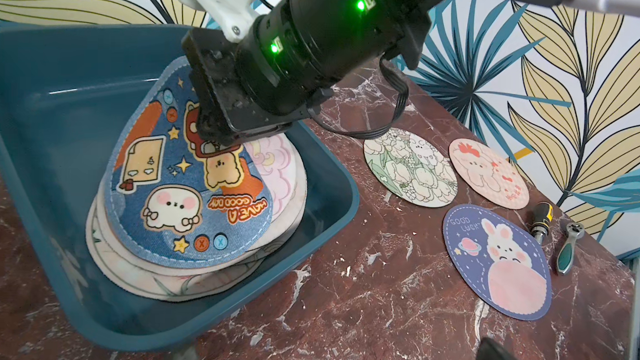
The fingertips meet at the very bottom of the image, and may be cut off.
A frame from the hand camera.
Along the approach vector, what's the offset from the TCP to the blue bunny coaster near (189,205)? 16.8 cm
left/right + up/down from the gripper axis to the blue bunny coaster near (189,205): left 14.0 cm, down 4.3 cm
